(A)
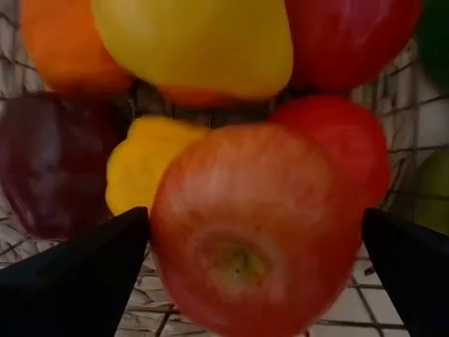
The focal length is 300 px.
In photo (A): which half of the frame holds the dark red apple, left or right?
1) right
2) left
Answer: 2) left
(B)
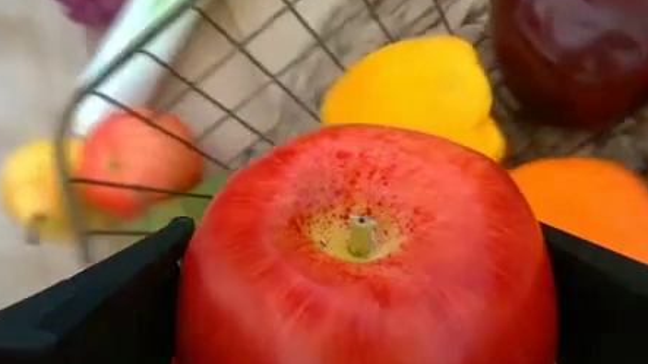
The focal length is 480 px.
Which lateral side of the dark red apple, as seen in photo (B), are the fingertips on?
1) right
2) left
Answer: 2) left
